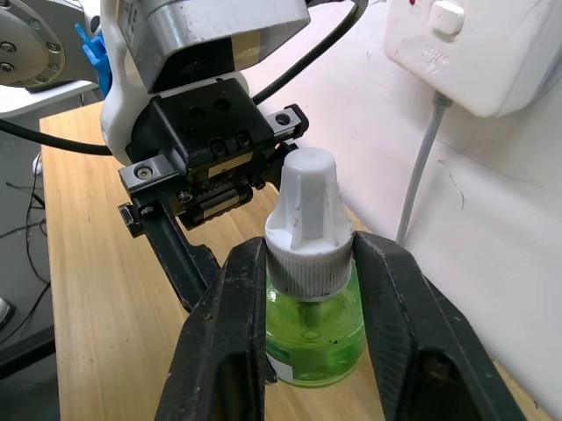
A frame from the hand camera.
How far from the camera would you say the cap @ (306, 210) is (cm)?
Around 8.8 cm.
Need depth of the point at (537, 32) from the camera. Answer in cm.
Maybe 13.1 cm.
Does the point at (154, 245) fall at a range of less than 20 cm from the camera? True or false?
true
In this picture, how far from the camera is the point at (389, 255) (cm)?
It's 7.7 cm away.
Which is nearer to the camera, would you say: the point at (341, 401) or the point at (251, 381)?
Pretty sure it's the point at (251, 381).
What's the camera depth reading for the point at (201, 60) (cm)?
Roughly 10.7 cm from the viewpoint.
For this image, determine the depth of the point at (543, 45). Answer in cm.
I'd estimate 13.7 cm.
